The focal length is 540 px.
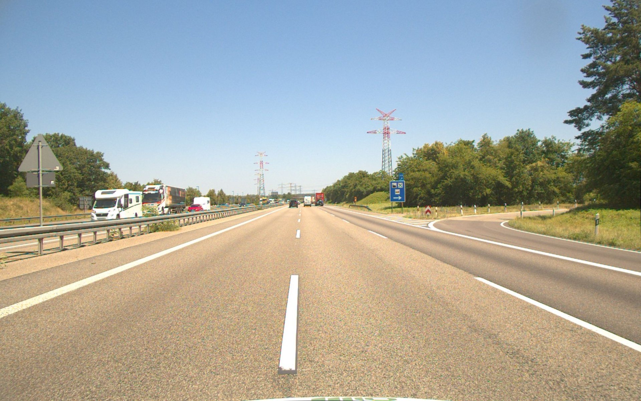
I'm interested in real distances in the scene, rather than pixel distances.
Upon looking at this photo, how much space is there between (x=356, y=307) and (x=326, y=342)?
200 centimetres

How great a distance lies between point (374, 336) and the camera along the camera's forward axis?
20.2 feet

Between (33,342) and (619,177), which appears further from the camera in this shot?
(619,177)

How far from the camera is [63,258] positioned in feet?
45.3

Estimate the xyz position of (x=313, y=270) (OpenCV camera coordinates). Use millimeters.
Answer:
(-262, 1542, 11889)

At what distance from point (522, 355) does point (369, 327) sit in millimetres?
1822

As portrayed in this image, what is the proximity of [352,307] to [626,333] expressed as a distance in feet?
11.4

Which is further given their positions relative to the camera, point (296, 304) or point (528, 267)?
point (528, 267)

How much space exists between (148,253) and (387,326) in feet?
33.9

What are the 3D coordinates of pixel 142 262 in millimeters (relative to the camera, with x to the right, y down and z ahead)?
(-4416, 1489, 12962)

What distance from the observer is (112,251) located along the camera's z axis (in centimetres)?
1542

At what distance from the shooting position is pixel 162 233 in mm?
24818

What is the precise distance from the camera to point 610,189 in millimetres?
43086

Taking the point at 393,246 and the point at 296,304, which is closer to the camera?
the point at 296,304

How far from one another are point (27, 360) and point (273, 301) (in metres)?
3.61

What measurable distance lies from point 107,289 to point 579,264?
10891 millimetres

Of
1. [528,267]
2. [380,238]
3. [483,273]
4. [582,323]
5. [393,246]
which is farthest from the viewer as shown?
[380,238]

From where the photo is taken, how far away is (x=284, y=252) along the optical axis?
51.7 ft

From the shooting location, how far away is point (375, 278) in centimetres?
1070

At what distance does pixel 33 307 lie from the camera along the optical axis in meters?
7.53

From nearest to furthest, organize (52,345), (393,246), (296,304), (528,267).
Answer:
1. (52,345)
2. (296,304)
3. (528,267)
4. (393,246)

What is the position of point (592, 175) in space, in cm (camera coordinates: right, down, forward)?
(2267, -172, 4578)

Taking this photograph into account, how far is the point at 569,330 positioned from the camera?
649 cm
